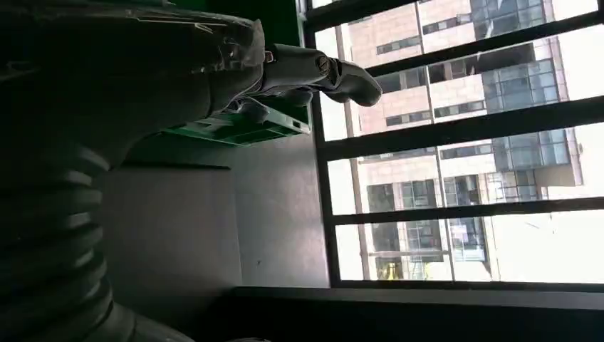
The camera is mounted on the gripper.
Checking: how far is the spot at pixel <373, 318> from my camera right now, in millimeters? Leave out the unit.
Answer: 268
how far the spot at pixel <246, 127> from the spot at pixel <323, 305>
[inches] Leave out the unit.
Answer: 8.3
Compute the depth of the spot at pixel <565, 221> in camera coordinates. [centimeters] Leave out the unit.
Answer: 162.9
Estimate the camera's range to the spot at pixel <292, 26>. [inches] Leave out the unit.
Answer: 16.9
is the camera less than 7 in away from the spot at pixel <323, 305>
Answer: Nope
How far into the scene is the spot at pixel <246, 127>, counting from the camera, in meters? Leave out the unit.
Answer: 0.358
